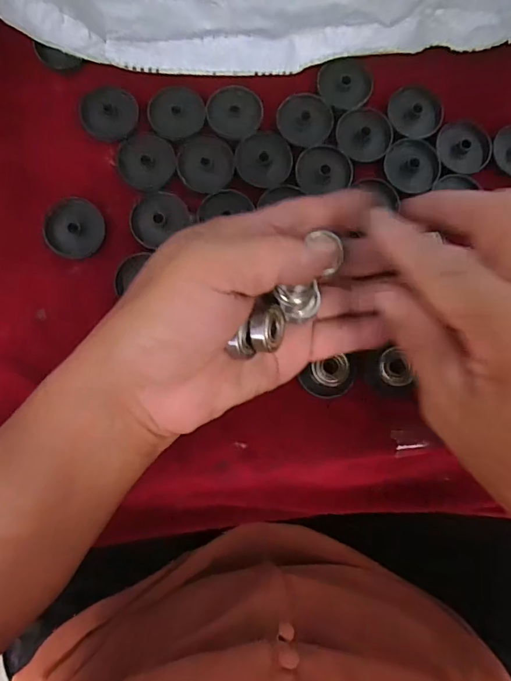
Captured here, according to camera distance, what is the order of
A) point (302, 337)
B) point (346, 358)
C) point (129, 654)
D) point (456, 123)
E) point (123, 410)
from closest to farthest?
1. point (123, 410)
2. point (302, 337)
3. point (346, 358)
4. point (456, 123)
5. point (129, 654)

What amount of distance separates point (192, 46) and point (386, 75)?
11.6cm

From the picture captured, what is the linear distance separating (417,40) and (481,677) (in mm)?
385

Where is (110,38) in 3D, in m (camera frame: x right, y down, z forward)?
(-0.081, -0.169, 0.252)

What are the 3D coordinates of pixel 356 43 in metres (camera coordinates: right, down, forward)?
(0.061, -0.180, 0.272)

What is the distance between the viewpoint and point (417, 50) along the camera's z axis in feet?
0.884

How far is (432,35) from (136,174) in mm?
198

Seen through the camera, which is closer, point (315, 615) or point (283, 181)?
point (283, 181)

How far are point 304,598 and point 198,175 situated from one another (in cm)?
27.7

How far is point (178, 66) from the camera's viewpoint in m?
0.264

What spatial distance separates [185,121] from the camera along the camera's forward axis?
0.859 feet

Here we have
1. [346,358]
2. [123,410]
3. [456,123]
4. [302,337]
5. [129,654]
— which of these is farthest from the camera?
[129,654]

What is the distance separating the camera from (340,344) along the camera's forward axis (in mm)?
214

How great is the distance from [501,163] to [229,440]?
228 mm

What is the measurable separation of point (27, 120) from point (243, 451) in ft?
0.748

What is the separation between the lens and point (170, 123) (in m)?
0.261

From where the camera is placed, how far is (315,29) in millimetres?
271

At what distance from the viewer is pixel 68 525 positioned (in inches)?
7.69

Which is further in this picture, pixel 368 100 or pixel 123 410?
pixel 368 100

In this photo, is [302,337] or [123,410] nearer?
[123,410]

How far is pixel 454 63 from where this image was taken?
0.271 m

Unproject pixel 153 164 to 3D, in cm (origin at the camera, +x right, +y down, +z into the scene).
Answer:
(-5.9, -10.1, 25.8)

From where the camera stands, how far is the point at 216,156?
259 millimetres
